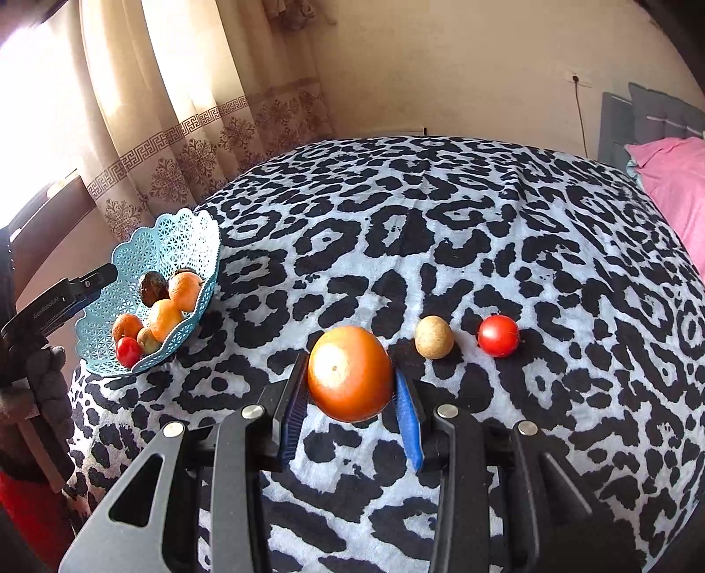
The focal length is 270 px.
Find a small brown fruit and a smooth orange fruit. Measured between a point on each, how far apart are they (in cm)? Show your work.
Small brown fruit: at (434, 341), depth ≈ 15.8 cm
Smooth orange fruit: at (351, 385), depth ≈ 9.7 cm
Gap in the image plane ≈ 5.1 cm
Depth gap = 15.8 − 9.7 = 6.1 cm
Total distance = √(gap in the image plane² + depth gap²) = √(5.1² + 6.1²) = 8.0 cm
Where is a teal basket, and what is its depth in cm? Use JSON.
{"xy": [182, 239], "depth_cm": 29.1}
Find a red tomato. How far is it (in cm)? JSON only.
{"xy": [498, 335], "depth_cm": 15.0}
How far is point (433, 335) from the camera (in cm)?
16.0
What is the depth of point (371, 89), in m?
1.249
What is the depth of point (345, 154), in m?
0.420
